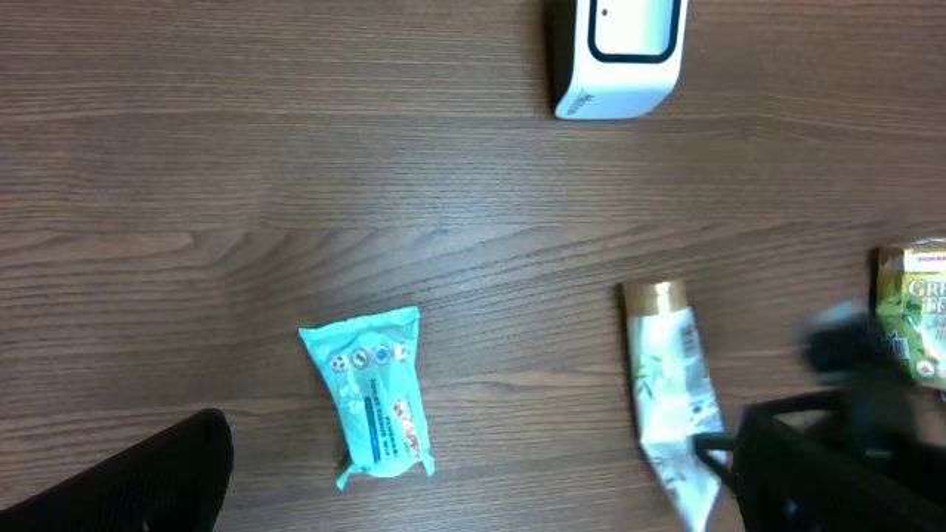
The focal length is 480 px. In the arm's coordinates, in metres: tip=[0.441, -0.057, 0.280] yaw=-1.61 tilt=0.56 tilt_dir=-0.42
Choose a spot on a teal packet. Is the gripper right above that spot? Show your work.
Teal packet: at (362, 348)
Spot straight below the gripper: (391, 333)
Gap right in the image ≈ -0.021 m
Gap up in the image ≈ -0.011 m
Image right, in the arm's axes = (cos(yaw), sin(yaw)) = (cos(-1.61), sin(-1.61)) = (-0.039, -0.999)
Image up, in the arm's axes = (-sin(yaw), cos(yaw)) = (0.999, -0.039)
Move = gap right · image right + gap up · image up = -0.021 · (-0.039, -0.999) + (-0.011) · (0.999, -0.039) = (-0.010, 0.021) m
Target = tip + move = (0.441, -0.057) + (-0.010, 0.021) = (0.431, -0.036) m
Length of the move = √((-0.010)² + 0.021²) = 0.023 m
Lined up (within 0.02 m)? 0.023 ≥ 0.02, so no
